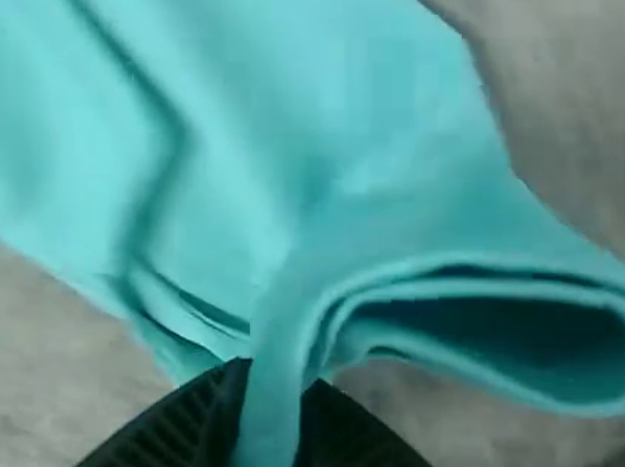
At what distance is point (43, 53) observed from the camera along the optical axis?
0.186 metres

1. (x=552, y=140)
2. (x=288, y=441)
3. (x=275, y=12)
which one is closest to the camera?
(x=288, y=441)

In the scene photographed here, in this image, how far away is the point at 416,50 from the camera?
7.52 inches

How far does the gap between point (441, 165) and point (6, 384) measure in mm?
160

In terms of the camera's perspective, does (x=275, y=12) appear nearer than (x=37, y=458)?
Yes

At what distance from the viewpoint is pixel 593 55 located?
203 mm

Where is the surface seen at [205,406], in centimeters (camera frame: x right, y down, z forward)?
(-1.9, 3.0, 11.4)

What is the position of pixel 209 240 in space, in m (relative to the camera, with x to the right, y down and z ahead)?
(-0.031, 0.002, 0.199)

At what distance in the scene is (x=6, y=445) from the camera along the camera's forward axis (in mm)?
228

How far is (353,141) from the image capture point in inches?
7.67

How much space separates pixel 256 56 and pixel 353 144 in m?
0.037

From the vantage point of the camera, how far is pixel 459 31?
200 millimetres

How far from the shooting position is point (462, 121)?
0.640 feet

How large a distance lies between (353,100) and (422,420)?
0.116m

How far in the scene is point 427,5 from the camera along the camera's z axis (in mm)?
197

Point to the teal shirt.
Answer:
(196, 113)

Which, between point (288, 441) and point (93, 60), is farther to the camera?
point (93, 60)

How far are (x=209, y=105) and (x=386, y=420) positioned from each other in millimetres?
125
